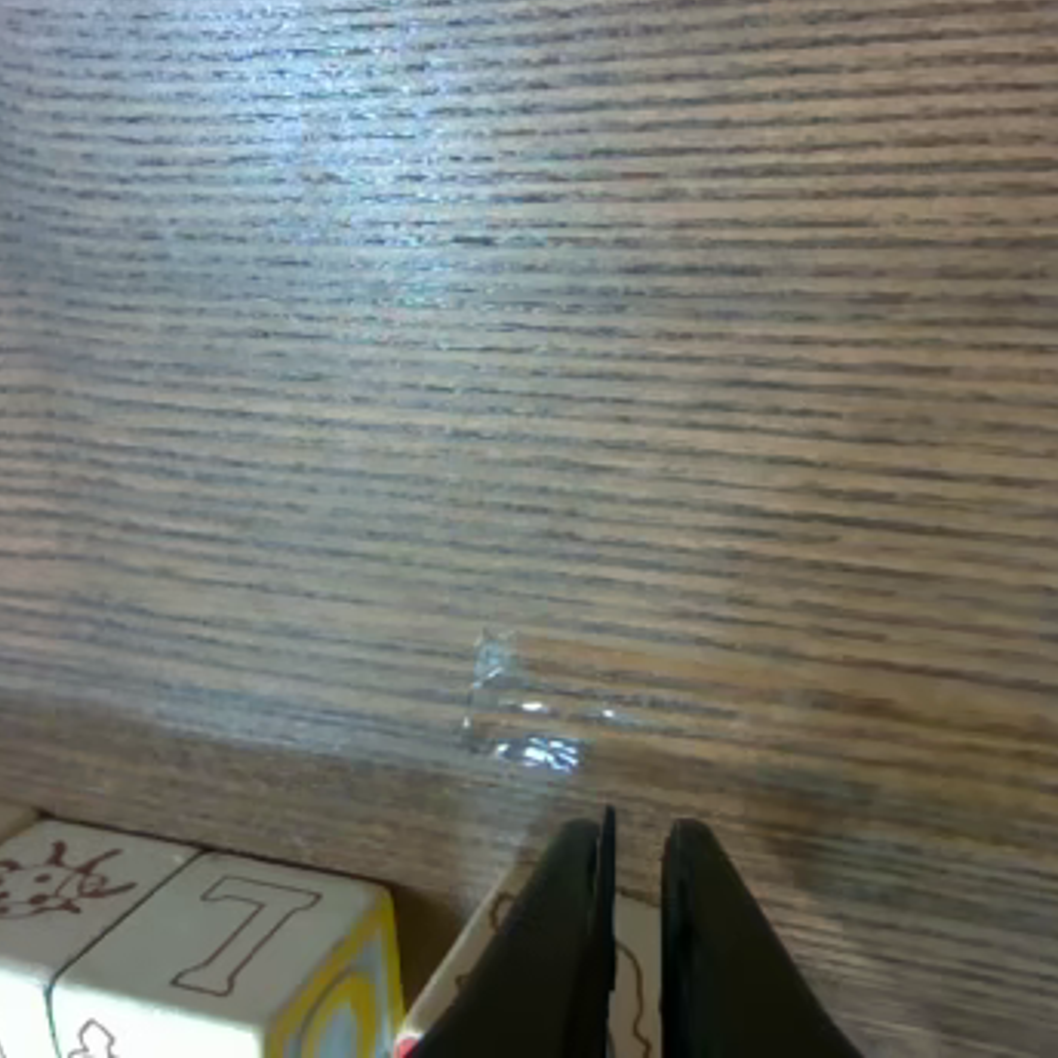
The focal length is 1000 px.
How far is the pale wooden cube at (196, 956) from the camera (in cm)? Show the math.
True size ~ 3.7 cm
Opposite edges: (87, 956), (395, 956)
Size in the image = 395 - 87 = 308 px
Depth = focal length * true size / size in the image = 1000 * 3.7 / 308 = 12.0 cm
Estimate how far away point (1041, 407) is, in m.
0.096
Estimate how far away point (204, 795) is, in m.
0.141
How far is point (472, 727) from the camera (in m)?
0.125
